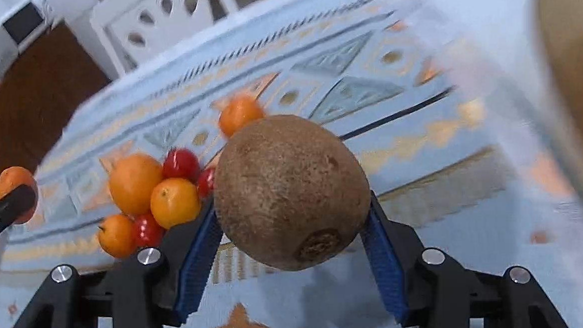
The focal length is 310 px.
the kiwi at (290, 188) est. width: 5.5 centimetres
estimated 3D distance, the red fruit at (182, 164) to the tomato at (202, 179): 3.4 centimetres
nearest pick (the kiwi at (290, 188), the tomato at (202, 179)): the kiwi
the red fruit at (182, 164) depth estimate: 25.8 centimetres
